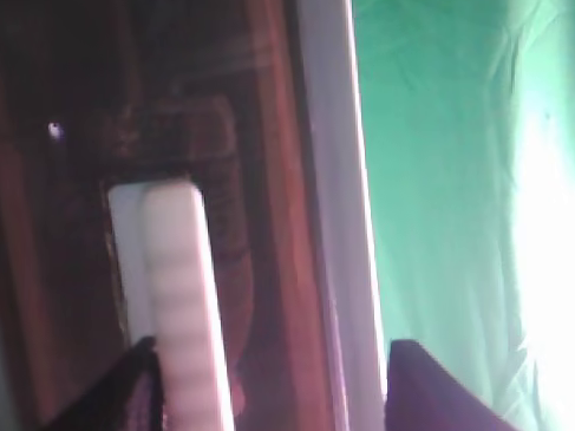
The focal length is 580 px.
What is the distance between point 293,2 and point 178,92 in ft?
0.116

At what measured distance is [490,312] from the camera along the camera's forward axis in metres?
0.400

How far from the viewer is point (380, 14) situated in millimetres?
370

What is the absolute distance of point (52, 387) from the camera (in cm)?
15.3

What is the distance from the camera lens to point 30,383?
15.3 cm

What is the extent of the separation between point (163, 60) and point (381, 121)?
256mm

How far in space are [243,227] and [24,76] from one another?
0.210 feet

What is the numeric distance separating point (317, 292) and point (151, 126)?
6.0cm

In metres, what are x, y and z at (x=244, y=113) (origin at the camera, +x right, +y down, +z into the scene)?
(-0.011, -0.025, 0.144)

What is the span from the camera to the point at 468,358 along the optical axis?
408 mm

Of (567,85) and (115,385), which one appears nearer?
(115,385)

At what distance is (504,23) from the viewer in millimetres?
366

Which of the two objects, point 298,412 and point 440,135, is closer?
point 298,412

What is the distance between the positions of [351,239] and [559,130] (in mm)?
298

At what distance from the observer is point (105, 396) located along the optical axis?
89mm

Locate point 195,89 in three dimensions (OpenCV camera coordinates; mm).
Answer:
(-23, -31, 142)

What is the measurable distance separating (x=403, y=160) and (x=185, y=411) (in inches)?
11.74

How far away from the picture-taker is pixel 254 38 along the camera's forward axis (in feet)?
0.461

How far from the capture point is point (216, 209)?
0.148 meters

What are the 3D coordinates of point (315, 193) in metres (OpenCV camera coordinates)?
(0.007, -0.006, 0.148)

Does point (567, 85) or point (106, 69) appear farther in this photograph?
point (567, 85)

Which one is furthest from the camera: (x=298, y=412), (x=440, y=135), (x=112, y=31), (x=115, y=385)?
(x=440, y=135)

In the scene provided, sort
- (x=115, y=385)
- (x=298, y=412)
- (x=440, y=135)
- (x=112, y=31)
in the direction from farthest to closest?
(x=440, y=135)
(x=298, y=412)
(x=112, y=31)
(x=115, y=385)
